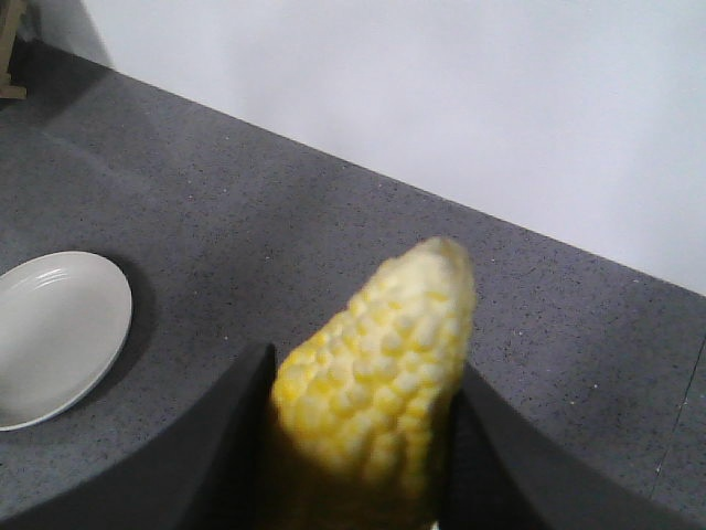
What's the range from the camera to the grey plate at (55,331)? In centimeters, please.
=> Approx. 57.9 centimeters.
how far away is the spot at (227,170) from the camera in this shot
In centimeters, please.
=> Approx. 68.9 centimeters.
Tell me how far into the scene the spot at (686,475) sits, measured from the camera. In centimeters, please.
=> Approx. 41.3 centimeters.
Looking at this photo, is the spot at (662,129) or the spot at (368,223) farther from where the picture was taken?
=> The spot at (368,223).
I'd like the distance from the camera to the spot at (152,218). In centimeters, please.
=> Approx. 66.3 centimeters.
Depth of the spot at (204,260) from the viewer? In centimeters, please.
=> Approx. 61.1 centimeters.
Estimate the camera's range to the spot at (163,282). In centimeters, please.
=> Approx. 60.2 centimeters.
How distant is the spot at (204,260) from the grey plate at (55,331)? In centimeters, please.
=> Approx. 16.7 centimeters.
